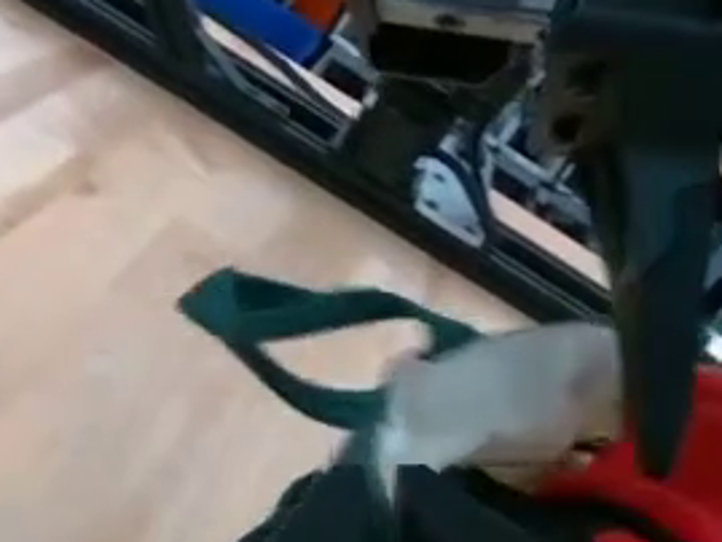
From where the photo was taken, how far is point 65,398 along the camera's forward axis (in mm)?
301

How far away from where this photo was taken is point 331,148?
56.6 centimetres

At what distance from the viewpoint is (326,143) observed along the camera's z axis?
568 mm

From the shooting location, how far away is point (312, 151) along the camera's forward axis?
1.818 ft

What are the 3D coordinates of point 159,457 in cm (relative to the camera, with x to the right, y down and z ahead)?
(-7.2, 6.7, 30.3)

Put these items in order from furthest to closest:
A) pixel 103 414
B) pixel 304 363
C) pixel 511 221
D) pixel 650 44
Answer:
pixel 511 221 → pixel 304 363 → pixel 103 414 → pixel 650 44

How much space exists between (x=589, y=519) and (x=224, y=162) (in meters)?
0.398

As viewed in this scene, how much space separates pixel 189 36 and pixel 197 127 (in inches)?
2.24

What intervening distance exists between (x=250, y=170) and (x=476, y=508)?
0.453 meters

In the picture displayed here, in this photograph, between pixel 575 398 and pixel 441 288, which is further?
pixel 441 288

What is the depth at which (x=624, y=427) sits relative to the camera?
163mm

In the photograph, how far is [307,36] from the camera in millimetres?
2305

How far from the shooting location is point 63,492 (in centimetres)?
26.9

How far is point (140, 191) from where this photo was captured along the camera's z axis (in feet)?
1.444

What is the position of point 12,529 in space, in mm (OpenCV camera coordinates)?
(-105, 77, 248)

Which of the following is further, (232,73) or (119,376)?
(232,73)

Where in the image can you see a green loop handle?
(285, 326)

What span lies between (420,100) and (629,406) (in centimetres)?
40.2
